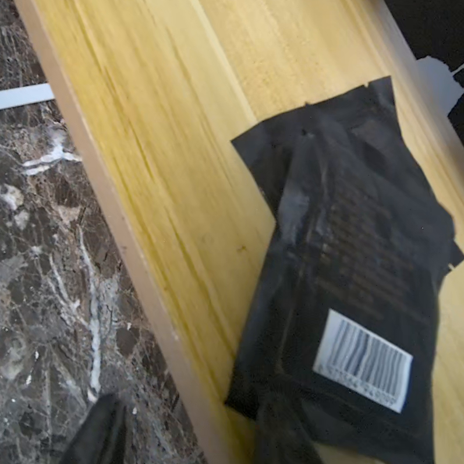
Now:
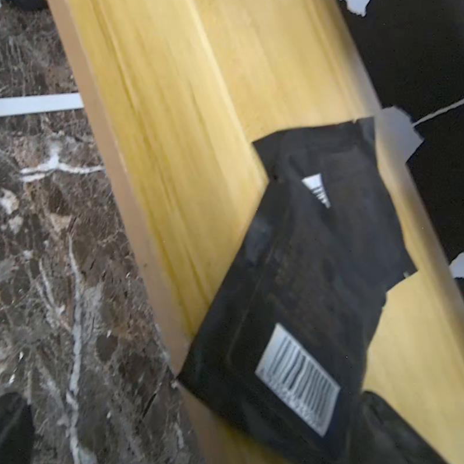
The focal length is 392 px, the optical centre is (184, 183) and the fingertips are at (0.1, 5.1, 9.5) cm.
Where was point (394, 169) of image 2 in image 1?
[435, 125]
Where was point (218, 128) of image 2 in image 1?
[217, 101]
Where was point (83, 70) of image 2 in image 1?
[36, 28]
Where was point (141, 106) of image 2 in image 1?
[109, 64]
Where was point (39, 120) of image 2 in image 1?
[40, 110]
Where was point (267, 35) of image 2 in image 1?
out of view
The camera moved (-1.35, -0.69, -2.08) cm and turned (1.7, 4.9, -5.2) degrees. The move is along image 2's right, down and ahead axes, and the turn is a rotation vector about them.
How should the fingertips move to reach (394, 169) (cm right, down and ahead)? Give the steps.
Match in image 1: (435, 125)
Lens distortion: small, but non-square pixels can throw off triangulation
Depth ≈ 23.1 cm
Right of the camera = (x − centre x) × depth ÷ focal length = (394 − 184) × 23.1 ÷ 392 = 12.4 cm
Down from the camera = (y − centre y) × depth ÷ focal length = (169 − 183) × 23.1 ÷ 392 = -0.8 cm
From the fingertips = (right, down, depth) − fingertips = (12.4, -0.8, 23.1) − (0.1, 5.1, 9.5) = (12.3, -5.9, 13.6) cm
Between the fingers? no
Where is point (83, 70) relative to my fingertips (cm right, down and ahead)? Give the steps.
Match in image 1: (36, 28)
Lens distortion: small
With the camera's turn undone = (36, 28) rotated by (-1.7, -4.9, 5.2) degrees = (13, 22)
Shift in x = 13 − 83 = -70 px
Pixels from centre = 13 − 184 = -171 px
Depth = (focal length × move right − pixels from centre × move ahead) ÷ shift = (392 × (-1.35) − (-171) × (-2.08)) ÷ (-70) = (-529.2 − 355.68) ÷ (-70) = -884.88 ÷ (-70) = 12.6 cm
Right of the camera ≈ -3.2 cm
Down from the camera ≈ -3.4 cm
From the fingertips = (right, down, depth) − fingertips = (-3.2, -3.4, 12.6) − (0.1, 5.1, 9.5) = (-3.3, -8.5, 3.1) cm
Between the fingers? no
